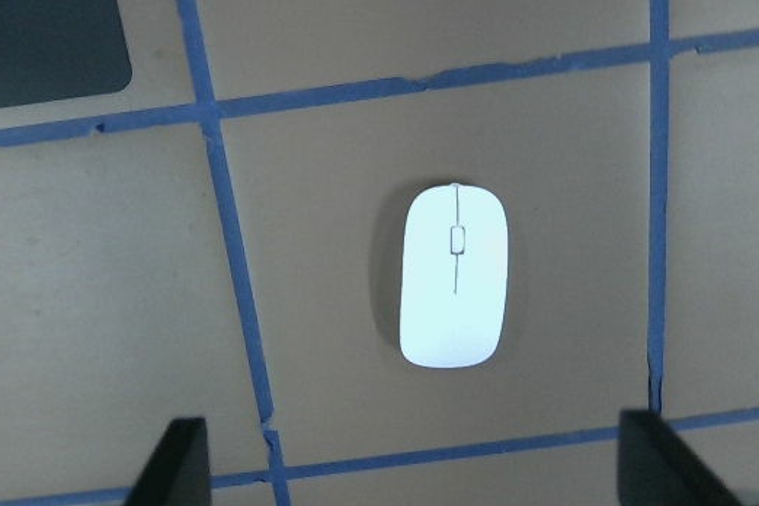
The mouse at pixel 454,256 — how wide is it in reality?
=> 59 mm
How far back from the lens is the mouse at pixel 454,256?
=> 383 mm
